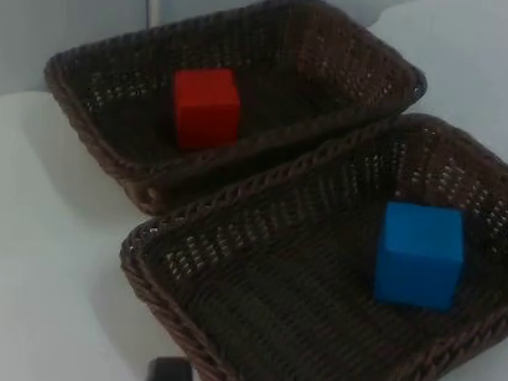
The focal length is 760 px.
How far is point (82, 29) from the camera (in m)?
0.731
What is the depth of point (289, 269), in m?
0.557
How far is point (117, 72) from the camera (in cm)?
68.9
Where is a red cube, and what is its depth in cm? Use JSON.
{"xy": [206, 108], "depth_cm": 61.7}
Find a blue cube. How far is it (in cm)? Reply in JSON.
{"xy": [418, 253], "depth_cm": 49.7}
